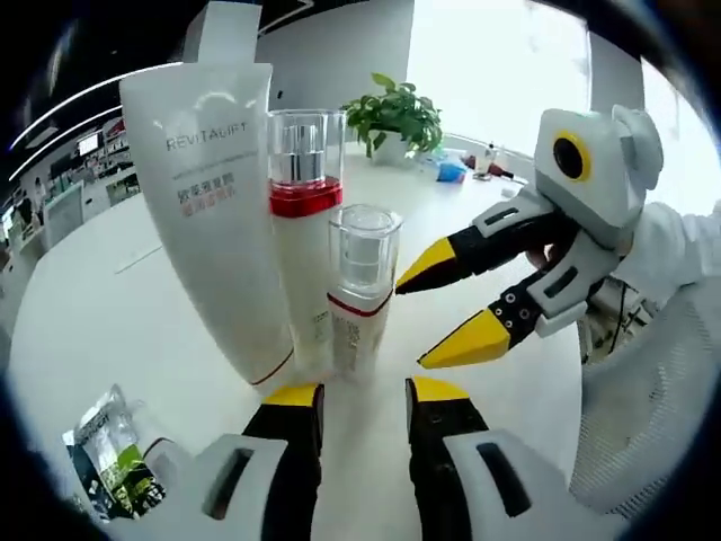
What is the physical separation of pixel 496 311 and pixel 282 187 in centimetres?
12.2

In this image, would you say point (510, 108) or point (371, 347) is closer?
point (371, 347)

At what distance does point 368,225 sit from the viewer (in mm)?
100

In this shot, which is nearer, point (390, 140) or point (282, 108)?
point (390, 140)

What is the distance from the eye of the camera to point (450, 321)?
222 mm

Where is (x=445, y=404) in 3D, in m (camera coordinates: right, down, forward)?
(0.030, 0.050, 0.077)

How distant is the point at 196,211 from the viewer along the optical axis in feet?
0.202

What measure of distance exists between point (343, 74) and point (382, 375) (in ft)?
9.652

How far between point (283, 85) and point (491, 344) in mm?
3602

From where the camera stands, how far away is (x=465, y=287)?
0.876 ft

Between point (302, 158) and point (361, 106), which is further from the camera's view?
point (361, 106)

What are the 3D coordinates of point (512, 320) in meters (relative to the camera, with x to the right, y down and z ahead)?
(0.075, 0.025, 0.104)

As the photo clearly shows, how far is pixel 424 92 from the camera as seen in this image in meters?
1.805

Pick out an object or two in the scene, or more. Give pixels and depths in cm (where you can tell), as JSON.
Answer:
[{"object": "potted plant", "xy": [393, 113], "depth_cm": 67.5}, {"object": "white table", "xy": [101, 304]}, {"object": "clear cap", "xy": [361, 286]}, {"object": "tall white REVITALIFT tube", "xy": [220, 215], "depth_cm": 7.1}, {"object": "red band", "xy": [304, 201]}, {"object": "small sachet", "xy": [107, 452]}]

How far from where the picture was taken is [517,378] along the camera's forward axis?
16.8cm

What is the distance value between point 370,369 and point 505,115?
2.391 metres

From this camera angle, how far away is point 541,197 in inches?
4.96

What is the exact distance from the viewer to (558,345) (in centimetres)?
19.6
